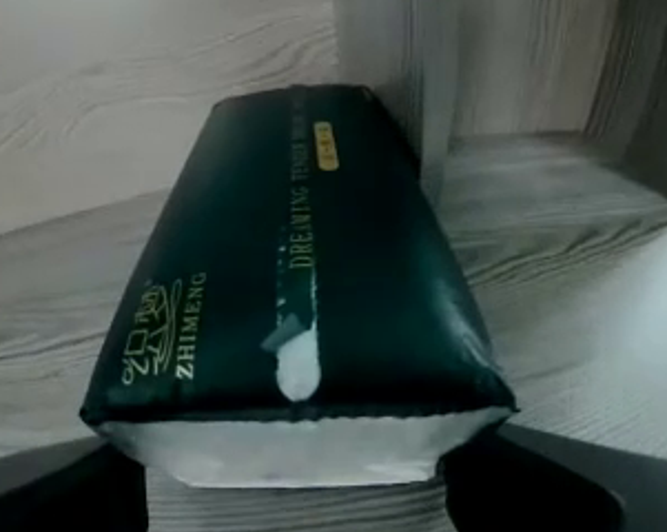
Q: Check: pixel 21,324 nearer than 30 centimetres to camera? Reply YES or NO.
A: YES.
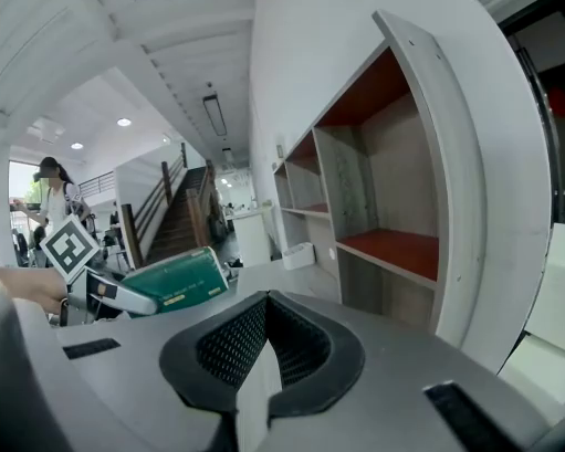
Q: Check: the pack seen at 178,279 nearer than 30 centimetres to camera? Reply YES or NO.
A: YES.
